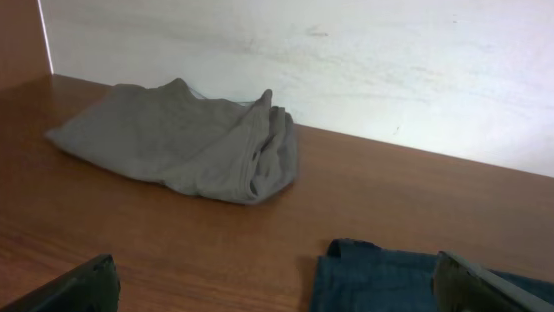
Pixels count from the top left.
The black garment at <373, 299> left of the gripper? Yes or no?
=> No.
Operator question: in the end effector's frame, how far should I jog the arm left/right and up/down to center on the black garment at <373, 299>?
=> 8.5 cm right, then 17.0 cm down.
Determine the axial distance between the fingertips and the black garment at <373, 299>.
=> 13.1 cm.
